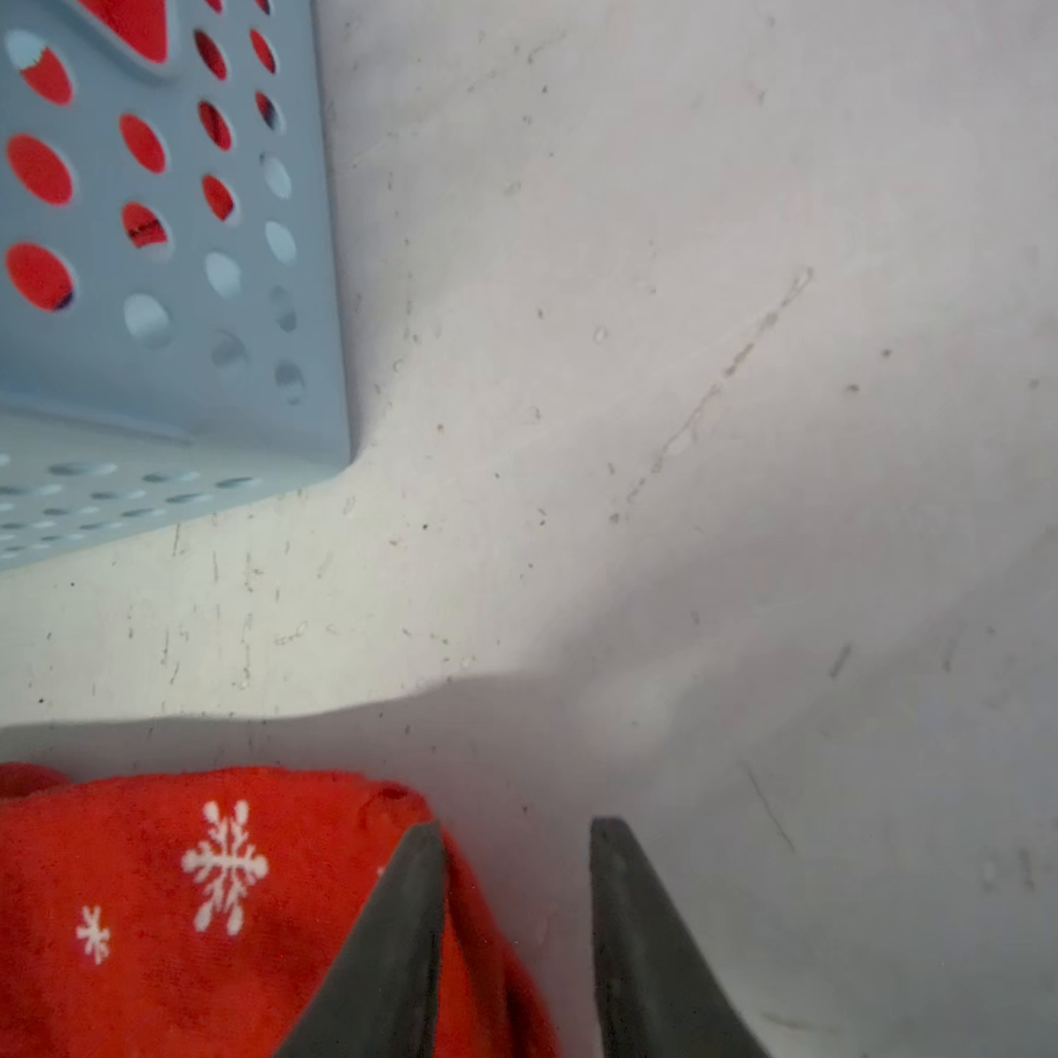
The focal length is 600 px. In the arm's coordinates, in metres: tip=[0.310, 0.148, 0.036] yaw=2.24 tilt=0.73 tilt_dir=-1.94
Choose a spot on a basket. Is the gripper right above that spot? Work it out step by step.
Basket: pixel (134, 409)
Spot straight below the gripper: (562, 812)
Error right in the image ≈ -0.044 m
Error up in the image ≈ 0.063 m
Image right, in the arm's axes = (cos(yaw), sin(yaw)) = (cos(2.24), sin(2.24)) = (-0.620, 0.784)
Image up, in the arm's axes = (-sin(yaw), cos(yaw)) = (-0.784, -0.620)
Move = error right × image right + error up × image up = -0.044 × (-0.620, 0.784) + 0.063 × (-0.784, -0.620) = (-0.022, -0.074) m
Target = tip + move = (0.310, 0.148) + (-0.022, -0.074) = (0.288, 0.074) m
Distance to move = √((-0.022)² + (-0.074)²) = 0.077 m
Lined up (within 0.02 m)? 0.077 ≥ 0.02, so no
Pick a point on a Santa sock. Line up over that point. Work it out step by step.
Santa sock: pixel (134, 915)
Spot straight below the gripper: (562, 812)
Error right in the image ≈ -0.094 m
Error up in the image ≈ -0.027 m
Image right, in the arm's axes = (cos(yaw), sin(yaw)) = (cos(2.24), sin(2.24)) = (-0.620, 0.784)
Image up, in the arm's axes = (-sin(yaw), cos(yaw)) = (-0.784, -0.620)
Move = error right × image right + error up × image up = -0.094 × (-0.620, 0.784) + (-0.027) × (-0.784, -0.620) = (0.079, -0.057) m
Target = tip + move = (0.310, 0.148) + (0.079, -0.057) = (0.389, 0.091) m
Distance to move = √(0.079² + (-0.057)²) = 0.097 m
Lined up before moving (within 0.02 m)? 0.097 ≥ 0.02, so no
